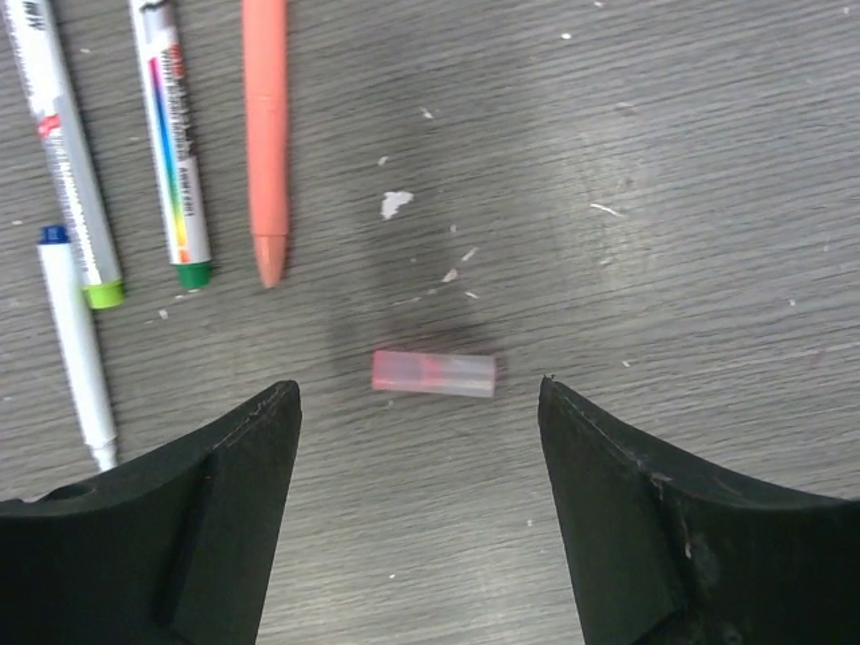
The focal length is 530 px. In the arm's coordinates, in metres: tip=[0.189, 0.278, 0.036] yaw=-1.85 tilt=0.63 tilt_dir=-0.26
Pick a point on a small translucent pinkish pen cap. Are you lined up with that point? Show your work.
Small translucent pinkish pen cap: pixel (458, 375)
Where the gripper would land if it went straight down: (417, 365)
Offset right in the picture ≈ 0.013 m
Offset up in the picture ≈ -0.003 m
Picture right, in the arm's axes = (cos(yaw), sin(yaw)) = (cos(-1.85), sin(-1.85)) = (-0.276, -0.961)
Picture up, in the arm's axes = (-sin(yaw), cos(yaw)) = (0.961, -0.276)
Move = offset right · picture right + offset up · picture up = 0.013 · (-0.276, -0.961) + (-0.003) · (0.961, -0.276) = (-0.006, -0.012) m
Target = tip + move = (0.189, 0.278) + (-0.006, -0.012) = (0.183, 0.266) m
Length of the move = √((-0.006)² + (-0.012)²) = 0.013 m
Lined up (within 0.02 m)? 0.013 < 0.02, so yes
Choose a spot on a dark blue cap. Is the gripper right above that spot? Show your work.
Dark blue cap: pixel (51, 234)
Where the gripper would land if it went straight down: (417, 365)
Offset right in the picture ≈ -0.109 m
Offset up in the picture ≈ 0.043 m
Picture right, in the arm's axes = (cos(yaw), sin(yaw)) = (cos(-1.85), sin(-1.85)) = (-0.276, -0.961)
Picture up, in the arm's axes = (-sin(yaw), cos(yaw)) = (0.961, -0.276)
Move = offset right · picture right + offset up · picture up = -0.109 · (-0.276, -0.961) + 0.043 · (0.961, -0.276) = (0.071, 0.093) m
Target = tip + move = (0.189, 0.278) + (0.071, 0.093) = (0.260, 0.371) m
Length of the move = √(0.071² + 0.093²) = 0.117 m
Lined up (within 0.02 m)? 0.117 ≥ 0.02, so no
